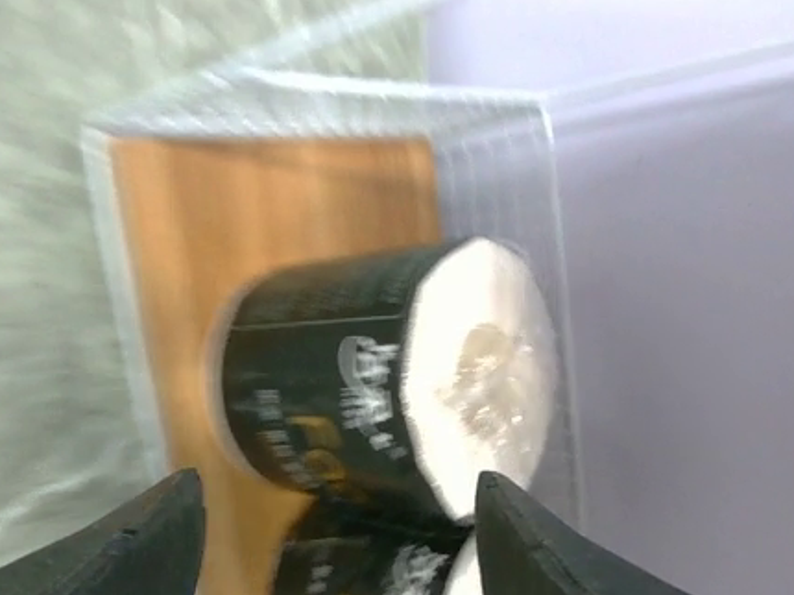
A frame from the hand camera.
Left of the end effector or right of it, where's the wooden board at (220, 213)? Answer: left
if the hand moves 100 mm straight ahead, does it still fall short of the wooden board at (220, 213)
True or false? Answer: true
